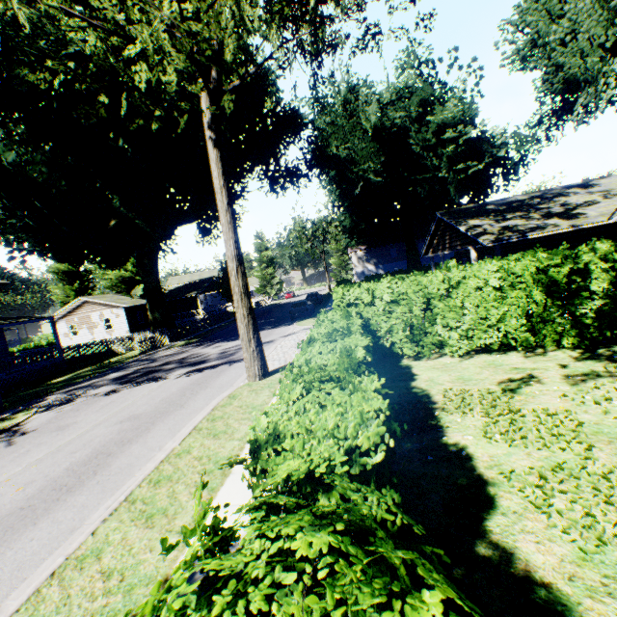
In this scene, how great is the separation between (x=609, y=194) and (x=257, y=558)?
19476 millimetres

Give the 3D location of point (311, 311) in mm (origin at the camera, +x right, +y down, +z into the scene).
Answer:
(320, 320, 29234)

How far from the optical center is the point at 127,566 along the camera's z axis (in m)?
4.30

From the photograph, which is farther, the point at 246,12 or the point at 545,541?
the point at 246,12

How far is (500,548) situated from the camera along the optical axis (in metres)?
3.66

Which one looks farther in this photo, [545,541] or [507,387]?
[507,387]

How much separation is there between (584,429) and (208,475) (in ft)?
23.0

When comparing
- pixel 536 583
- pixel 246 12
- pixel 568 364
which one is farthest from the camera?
pixel 246 12

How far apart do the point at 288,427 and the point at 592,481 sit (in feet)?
14.6

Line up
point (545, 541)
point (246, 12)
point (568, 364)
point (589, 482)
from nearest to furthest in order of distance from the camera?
point (545, 541) → point (589, 482) → point (568, 364) → point (246, 12)

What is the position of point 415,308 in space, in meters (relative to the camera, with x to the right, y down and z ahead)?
(3.64, 0.02, 10.44)

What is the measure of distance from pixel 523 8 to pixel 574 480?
84.9 ft

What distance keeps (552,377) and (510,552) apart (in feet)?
18.6

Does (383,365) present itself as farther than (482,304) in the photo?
Yes

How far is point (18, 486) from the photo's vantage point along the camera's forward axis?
291 inches

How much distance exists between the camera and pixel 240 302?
37.9ft

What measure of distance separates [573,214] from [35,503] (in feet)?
64.2

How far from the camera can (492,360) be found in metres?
9.60

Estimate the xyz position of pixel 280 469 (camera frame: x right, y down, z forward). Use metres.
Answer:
(-0.23, 1.29, 2.47)

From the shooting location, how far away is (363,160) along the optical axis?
34.9 m

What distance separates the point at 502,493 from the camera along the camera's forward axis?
14.6 feet

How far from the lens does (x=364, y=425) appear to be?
2.66 m

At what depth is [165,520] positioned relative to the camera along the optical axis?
5090mm
